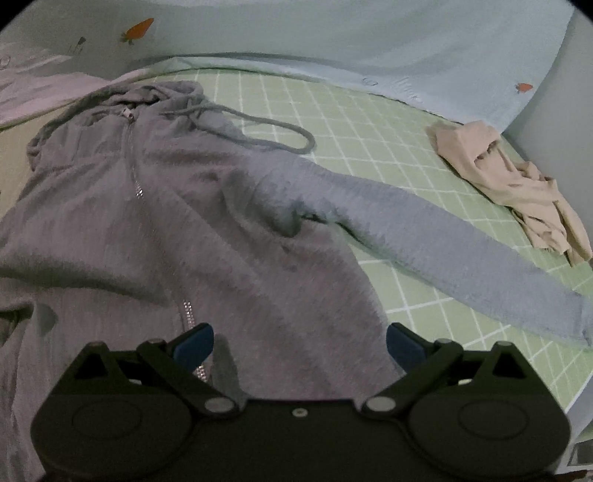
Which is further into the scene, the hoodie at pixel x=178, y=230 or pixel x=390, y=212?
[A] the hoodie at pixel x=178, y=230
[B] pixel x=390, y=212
[B]
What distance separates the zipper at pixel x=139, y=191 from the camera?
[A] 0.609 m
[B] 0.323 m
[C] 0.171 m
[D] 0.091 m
[C]
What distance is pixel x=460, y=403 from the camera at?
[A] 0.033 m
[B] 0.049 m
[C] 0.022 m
[B]
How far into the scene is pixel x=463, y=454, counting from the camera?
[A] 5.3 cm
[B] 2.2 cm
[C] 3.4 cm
[C]
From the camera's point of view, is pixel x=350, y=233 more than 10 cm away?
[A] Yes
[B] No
[A]
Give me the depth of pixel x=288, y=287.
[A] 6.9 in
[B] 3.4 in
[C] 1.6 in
[A]
